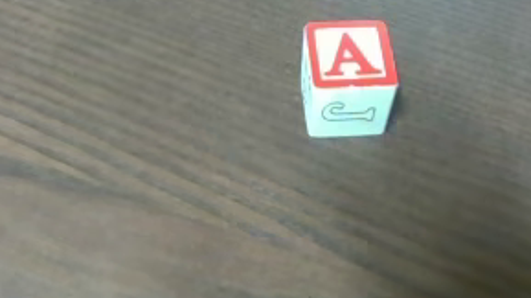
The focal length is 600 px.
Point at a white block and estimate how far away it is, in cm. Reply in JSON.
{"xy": [348, 57], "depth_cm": 20.7}
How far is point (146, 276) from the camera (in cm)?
19.9
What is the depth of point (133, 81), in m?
0.232
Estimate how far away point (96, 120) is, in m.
0.223
